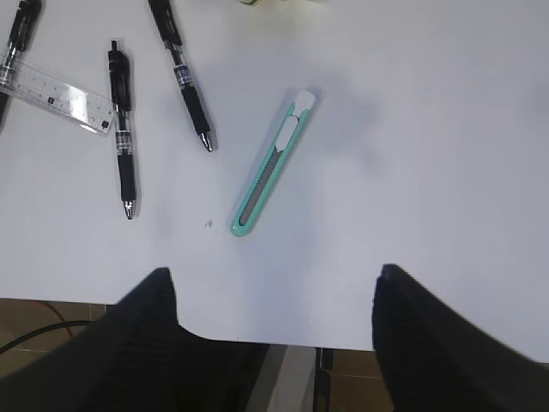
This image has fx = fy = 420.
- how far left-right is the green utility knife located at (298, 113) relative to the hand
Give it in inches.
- 1.0 inches to the right.
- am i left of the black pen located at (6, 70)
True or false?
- False.
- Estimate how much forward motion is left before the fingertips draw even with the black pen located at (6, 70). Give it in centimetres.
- Approx. 28.0 centimetres.
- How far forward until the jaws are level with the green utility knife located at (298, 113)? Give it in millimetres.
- Approx. 221 millimetres.
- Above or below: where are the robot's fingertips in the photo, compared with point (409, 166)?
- Below.
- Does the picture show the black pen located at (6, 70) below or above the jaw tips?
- Above.
